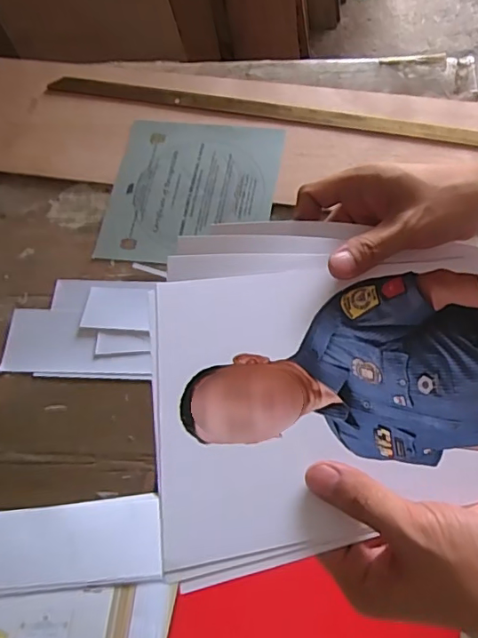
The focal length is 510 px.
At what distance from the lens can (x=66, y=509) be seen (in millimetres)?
609

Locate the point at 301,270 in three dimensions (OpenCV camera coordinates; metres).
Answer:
(0.041, -0.031, 0.316)

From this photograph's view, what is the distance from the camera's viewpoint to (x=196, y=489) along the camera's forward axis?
10.91 inches

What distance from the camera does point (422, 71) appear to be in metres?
0.67

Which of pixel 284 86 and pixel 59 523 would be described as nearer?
pixel 59 523

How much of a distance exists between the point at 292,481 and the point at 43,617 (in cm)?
40.5

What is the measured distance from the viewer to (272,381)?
0.29m

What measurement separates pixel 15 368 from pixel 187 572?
490 mm

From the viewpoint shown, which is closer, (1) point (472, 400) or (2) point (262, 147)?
(1) point (472, 400)

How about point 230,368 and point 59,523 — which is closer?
point 230,368

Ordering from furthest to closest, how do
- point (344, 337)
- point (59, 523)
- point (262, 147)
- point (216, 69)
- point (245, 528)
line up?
1. point (216, 69)
2. point (262, 147)
3. point (59, 523)
4. point (344, 337)
5. point (245, 528)

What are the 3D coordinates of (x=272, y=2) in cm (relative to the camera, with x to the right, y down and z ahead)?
(10.4, -95.5, 145.6)

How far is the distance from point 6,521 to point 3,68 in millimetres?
642

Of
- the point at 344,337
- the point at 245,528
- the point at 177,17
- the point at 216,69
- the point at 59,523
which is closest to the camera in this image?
the point at 245,528

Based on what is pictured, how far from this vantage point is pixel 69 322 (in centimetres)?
68.7

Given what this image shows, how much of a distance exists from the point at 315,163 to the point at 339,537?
1.700 feet

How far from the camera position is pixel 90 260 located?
71.1cm

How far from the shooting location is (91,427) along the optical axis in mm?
642

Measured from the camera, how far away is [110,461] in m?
0.62

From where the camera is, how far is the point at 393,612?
254 millimetres

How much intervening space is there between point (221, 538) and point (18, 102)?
2.513ft

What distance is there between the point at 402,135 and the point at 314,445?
1.692ft

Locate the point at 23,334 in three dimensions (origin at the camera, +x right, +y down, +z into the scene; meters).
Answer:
(-0.249, 0.012, 0.700)
